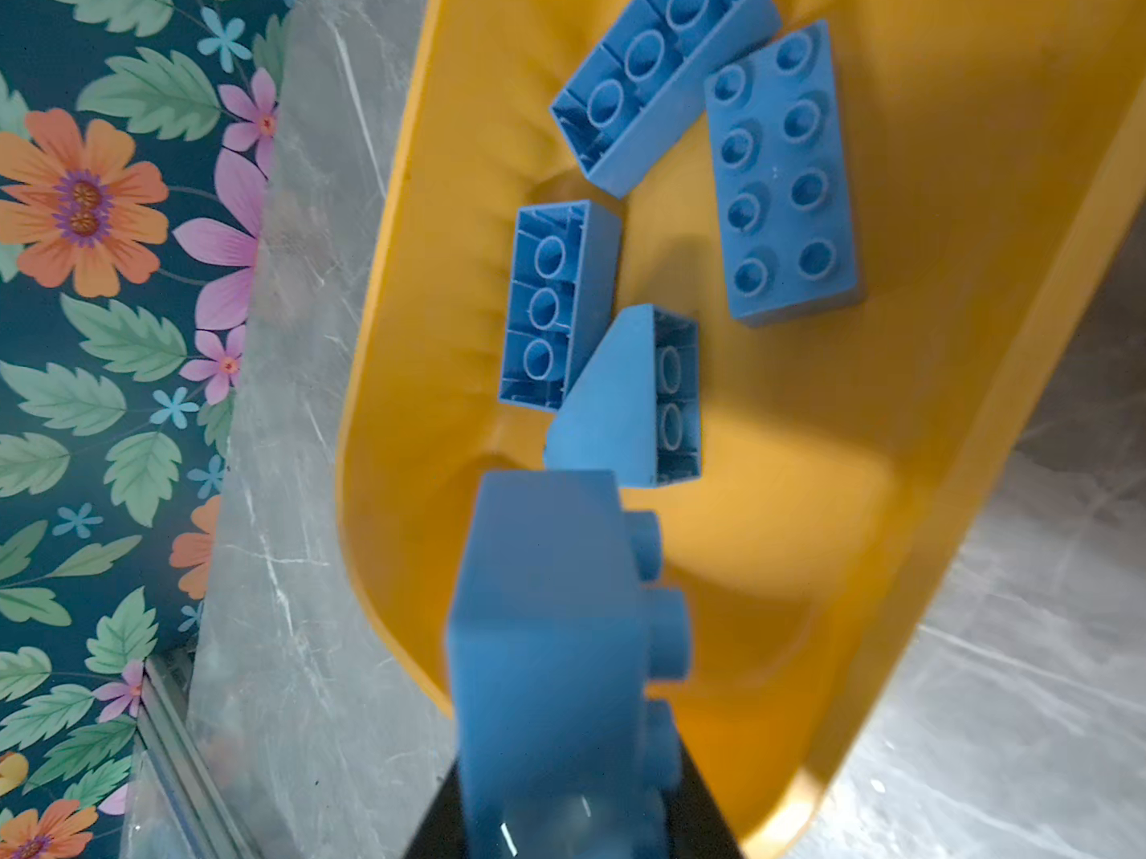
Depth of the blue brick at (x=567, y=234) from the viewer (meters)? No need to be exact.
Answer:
Approx. 0.18 meters.
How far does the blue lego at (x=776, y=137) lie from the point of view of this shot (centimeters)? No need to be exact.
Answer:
Approx. 14 centimeters.
